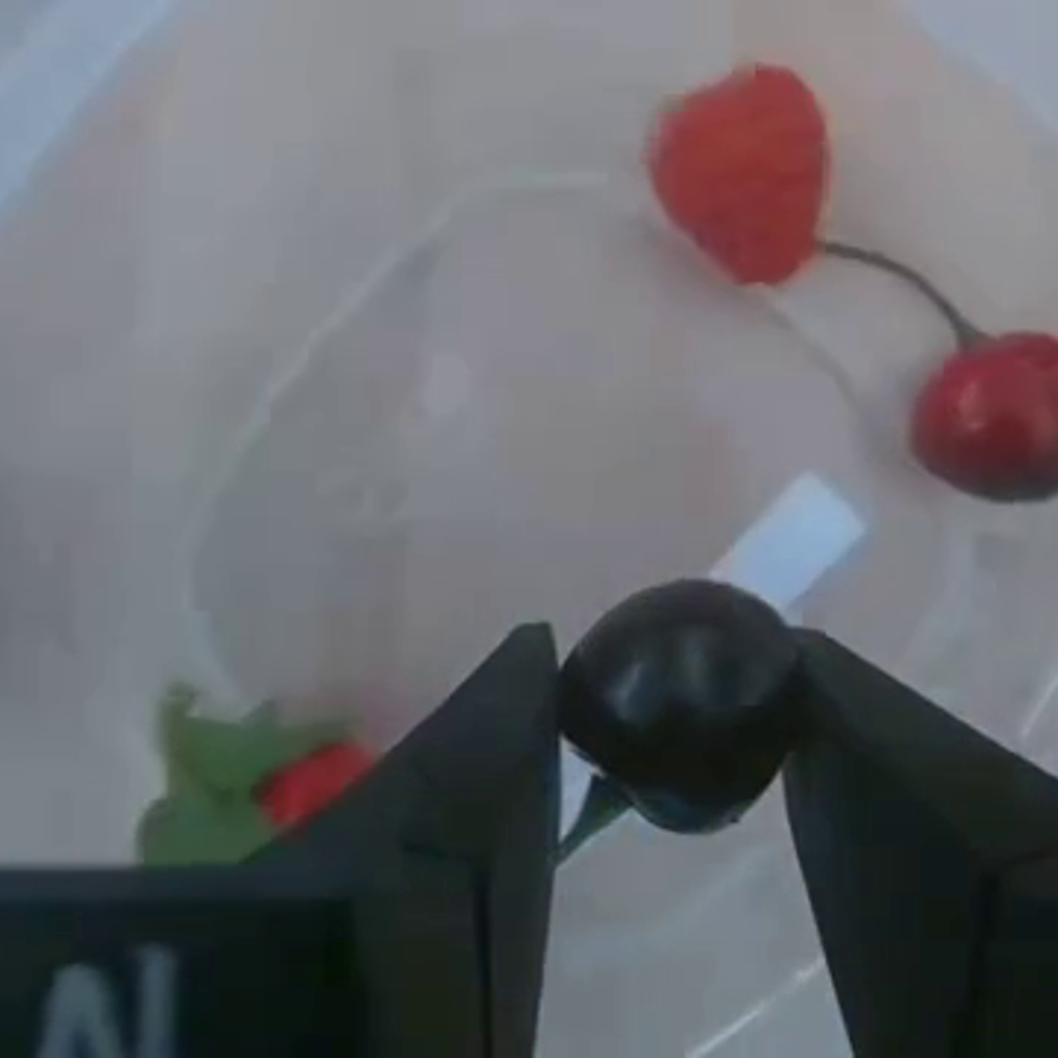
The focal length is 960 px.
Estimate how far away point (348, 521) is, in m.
0.154
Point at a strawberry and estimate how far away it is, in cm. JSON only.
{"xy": [739, 148], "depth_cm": 12.4}
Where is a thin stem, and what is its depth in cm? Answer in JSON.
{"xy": [862, 254], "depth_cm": 14.6}
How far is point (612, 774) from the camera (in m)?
0.095
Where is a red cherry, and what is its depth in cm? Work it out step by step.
Position in the image: (1012, 401)
Edge pixels: (1009, 336), (1009, 501)
Apparent span = 501 - 336 = 165 px
Real span ~ 2.2 cm
Distance from the camera = focal length * real span / apparent span = 960 * 2.2 / 165 = 12.8 cm
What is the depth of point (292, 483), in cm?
15.4
